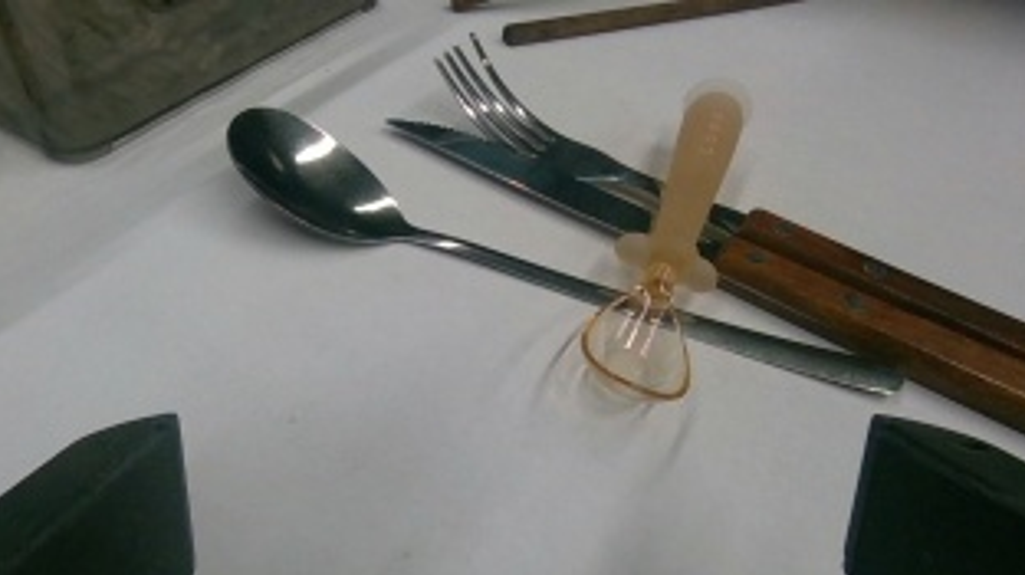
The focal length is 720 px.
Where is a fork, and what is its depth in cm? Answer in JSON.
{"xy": [491, 103], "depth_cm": 23.2}
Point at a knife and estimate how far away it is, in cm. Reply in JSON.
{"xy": [987, 359], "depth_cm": 17.7}
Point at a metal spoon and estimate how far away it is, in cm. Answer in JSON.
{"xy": [297, 162], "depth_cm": 18.6}
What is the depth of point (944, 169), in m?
0.25
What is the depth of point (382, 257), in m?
0.19
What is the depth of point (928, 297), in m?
0.19
